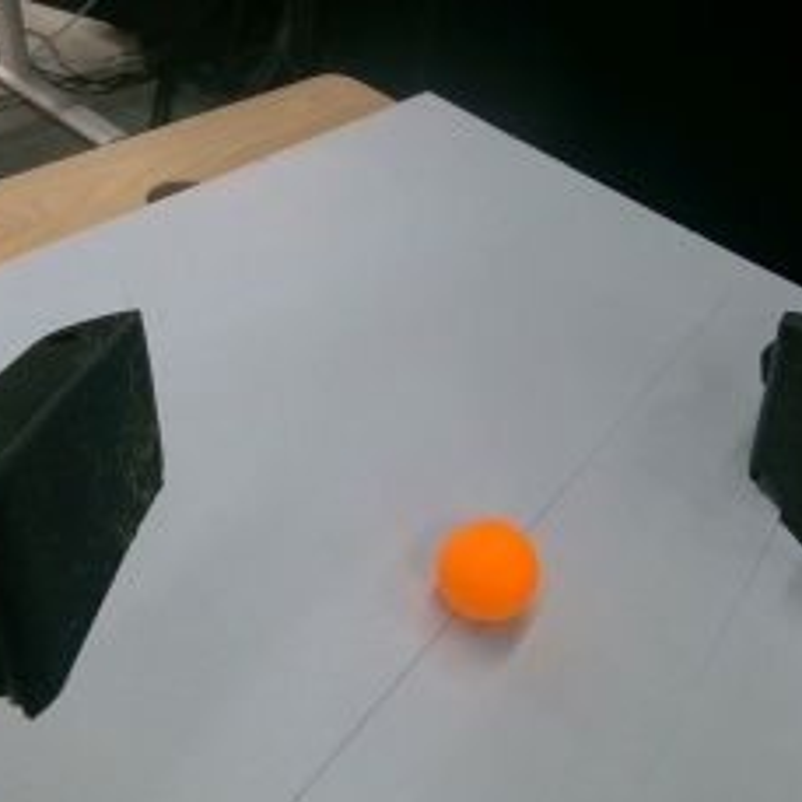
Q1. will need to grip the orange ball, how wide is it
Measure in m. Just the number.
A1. 0.037

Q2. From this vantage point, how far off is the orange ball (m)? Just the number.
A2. 0.286

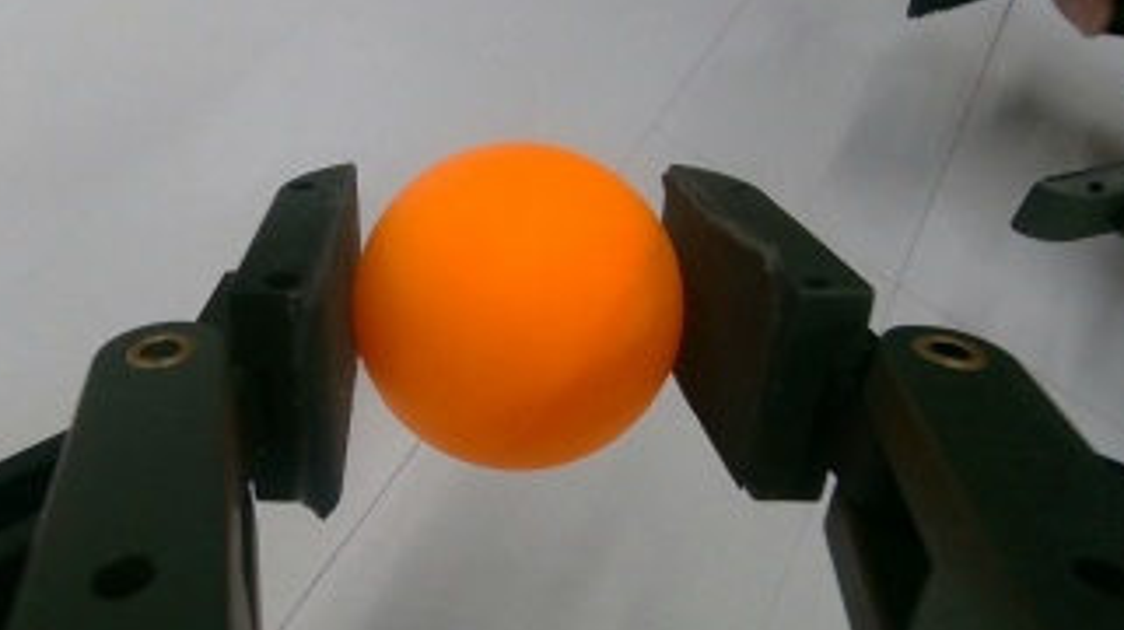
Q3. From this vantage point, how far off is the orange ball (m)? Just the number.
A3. 0.086

